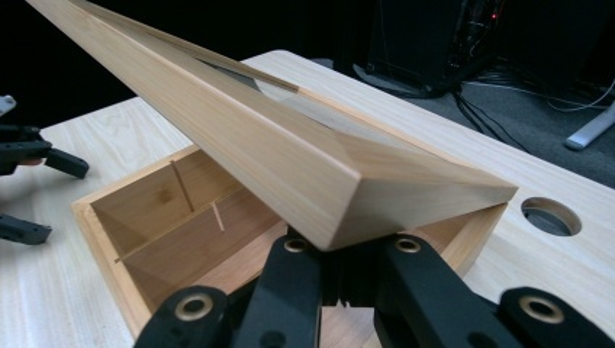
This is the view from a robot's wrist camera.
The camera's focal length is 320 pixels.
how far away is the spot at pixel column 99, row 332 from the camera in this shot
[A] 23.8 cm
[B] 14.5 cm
A
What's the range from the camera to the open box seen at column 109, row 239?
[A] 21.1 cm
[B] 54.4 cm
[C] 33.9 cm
A
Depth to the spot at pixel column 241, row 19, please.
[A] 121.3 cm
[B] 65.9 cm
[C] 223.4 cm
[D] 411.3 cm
A
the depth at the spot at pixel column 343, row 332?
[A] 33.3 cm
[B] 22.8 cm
B
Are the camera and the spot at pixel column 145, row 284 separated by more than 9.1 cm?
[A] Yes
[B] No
A
